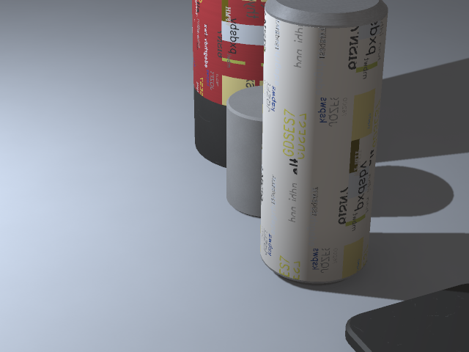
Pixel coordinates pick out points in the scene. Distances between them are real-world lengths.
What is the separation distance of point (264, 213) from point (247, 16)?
0.395ft

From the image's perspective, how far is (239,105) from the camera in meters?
0.483

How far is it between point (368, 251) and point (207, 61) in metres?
0.146

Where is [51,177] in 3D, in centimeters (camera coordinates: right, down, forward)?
(-10.6, 0.1, 53.6)

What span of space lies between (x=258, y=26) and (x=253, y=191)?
0.090 m

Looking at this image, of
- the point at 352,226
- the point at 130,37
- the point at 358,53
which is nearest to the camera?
the point at 358,53

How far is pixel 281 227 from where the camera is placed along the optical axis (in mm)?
427

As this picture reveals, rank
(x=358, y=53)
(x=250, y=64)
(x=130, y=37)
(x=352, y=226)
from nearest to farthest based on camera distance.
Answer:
(x=358, y=53)
(x=352, y=226)
(x=250, y=64)
(x=130, y=37)

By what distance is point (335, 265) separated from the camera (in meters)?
0.430

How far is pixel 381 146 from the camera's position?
57.4 cm

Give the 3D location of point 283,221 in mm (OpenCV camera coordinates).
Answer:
(22, 21, 424)

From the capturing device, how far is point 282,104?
399mm

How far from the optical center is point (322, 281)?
43.3 centimetres

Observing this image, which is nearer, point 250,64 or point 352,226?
point 352,226

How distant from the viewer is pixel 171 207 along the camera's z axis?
1.657 feet

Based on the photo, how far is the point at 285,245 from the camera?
42.9 cm

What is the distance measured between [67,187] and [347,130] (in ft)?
0.635

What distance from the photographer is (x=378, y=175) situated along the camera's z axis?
1.767 feet

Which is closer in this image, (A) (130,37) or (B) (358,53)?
(B) (358,53)

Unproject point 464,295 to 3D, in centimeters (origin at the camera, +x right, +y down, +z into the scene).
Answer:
(10.4, 5.4, 41.7)

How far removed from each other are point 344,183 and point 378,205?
0.102 metres

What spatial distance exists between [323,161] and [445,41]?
382mm

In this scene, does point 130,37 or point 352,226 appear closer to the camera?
point 352,226
